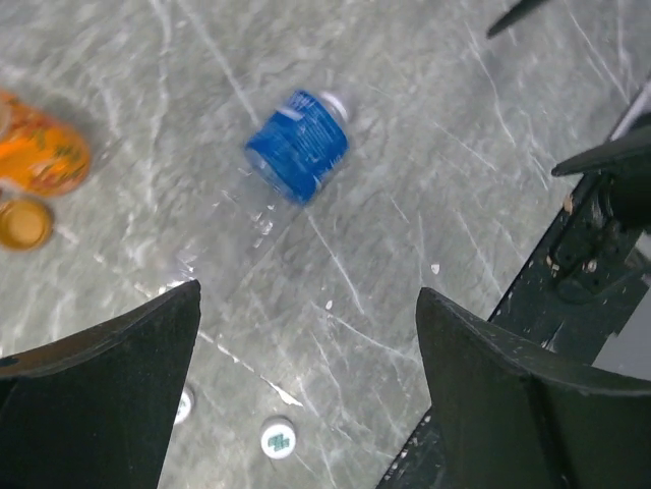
**Question:** Sweeping the yellow cap located at (x=25, y=219) away from the white cap located at (x=279, y=433) means moving it which way in the image, left or right?
**Answer:** left

**Question:** If a printer prints this photo starting from its bottom edge, which of the blue-labelled bottle located at (x=299, y=145) or the white cap located at (x=279, y=433) gets printed first?
**Answer:** the white cap

**Question:** Which has fewer pixel columns between it and the image's left edge: the yellow cap located at (x=25, y=219) or the blue-labelled bottle located at (x=299, y=145)?
**Answer:** the yellow cap

